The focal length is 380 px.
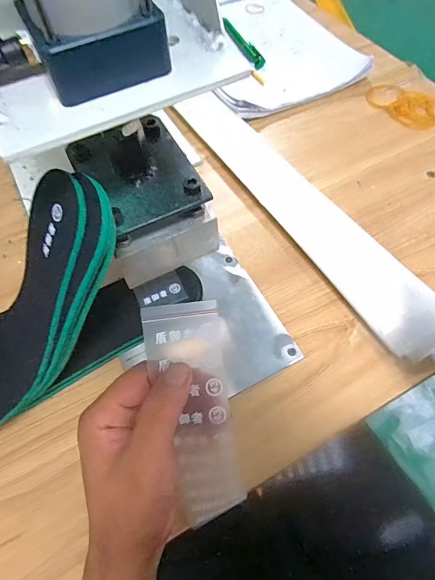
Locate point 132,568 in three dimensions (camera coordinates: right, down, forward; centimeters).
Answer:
(-4.6, 15.0, 20.7)

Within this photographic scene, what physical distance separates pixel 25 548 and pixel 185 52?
1.150ft

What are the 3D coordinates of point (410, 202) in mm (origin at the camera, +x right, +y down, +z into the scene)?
(212, -96, 421)

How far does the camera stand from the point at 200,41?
21.8 cm

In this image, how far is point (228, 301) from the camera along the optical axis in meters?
0.361

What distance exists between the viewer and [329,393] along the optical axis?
31.9cm

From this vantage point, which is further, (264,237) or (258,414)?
(264,237)

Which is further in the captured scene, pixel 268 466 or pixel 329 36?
pixel 329 36

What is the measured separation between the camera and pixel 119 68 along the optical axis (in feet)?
0.633

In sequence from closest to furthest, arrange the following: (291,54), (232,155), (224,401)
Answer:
1. (224,401)
2. (232,155)
3. (291,54)

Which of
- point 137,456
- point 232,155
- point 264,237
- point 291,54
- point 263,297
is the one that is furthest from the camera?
point 291,54

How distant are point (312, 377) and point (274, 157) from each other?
25.9 centimetres

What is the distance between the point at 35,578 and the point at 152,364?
19.2 centimetres

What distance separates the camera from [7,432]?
0.316m

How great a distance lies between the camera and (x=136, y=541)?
0.201 metres

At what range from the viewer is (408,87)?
532mm

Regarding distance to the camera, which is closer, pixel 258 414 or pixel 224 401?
pixel 224 401

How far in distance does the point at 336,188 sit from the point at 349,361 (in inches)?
8.29

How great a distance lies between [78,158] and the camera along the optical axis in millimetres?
284

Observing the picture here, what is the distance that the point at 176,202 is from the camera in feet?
0.870

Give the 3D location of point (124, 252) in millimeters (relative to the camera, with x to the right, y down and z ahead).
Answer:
(-66, -27, 271)

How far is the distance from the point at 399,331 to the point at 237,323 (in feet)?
0.456

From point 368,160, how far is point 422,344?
9.64 inches
